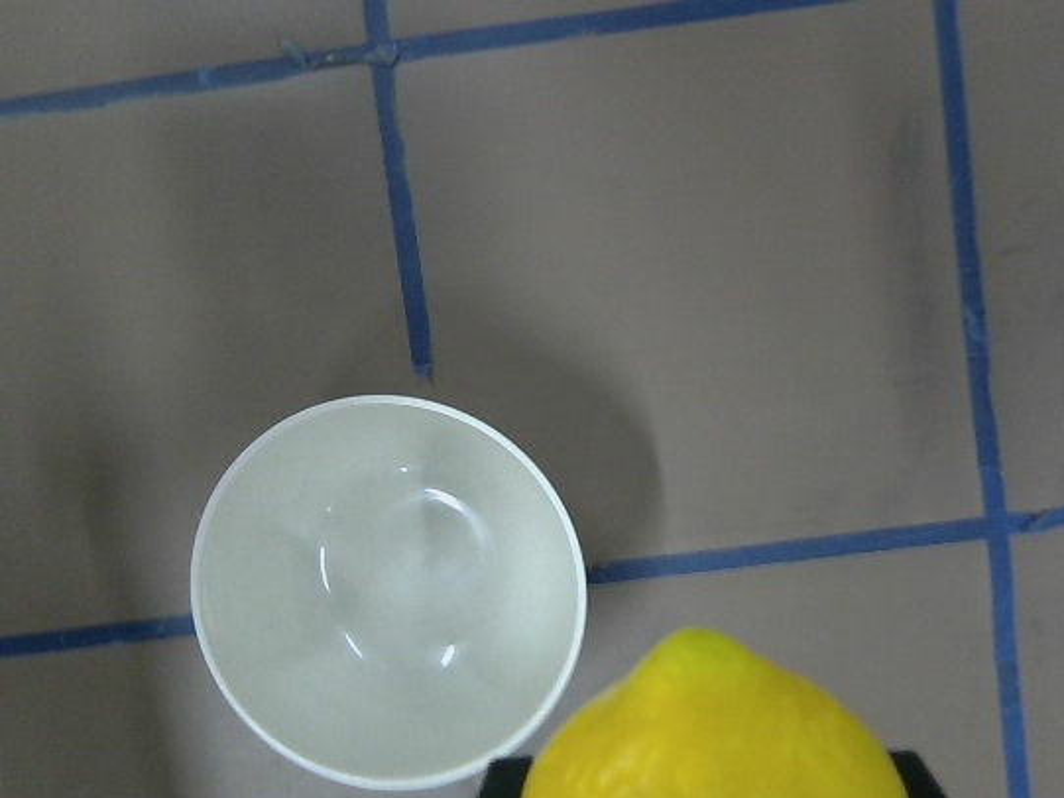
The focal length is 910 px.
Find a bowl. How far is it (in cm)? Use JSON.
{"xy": [390, 570], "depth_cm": 41.4}
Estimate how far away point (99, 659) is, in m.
0.427
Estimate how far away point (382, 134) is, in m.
0.400
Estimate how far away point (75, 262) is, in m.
0.408
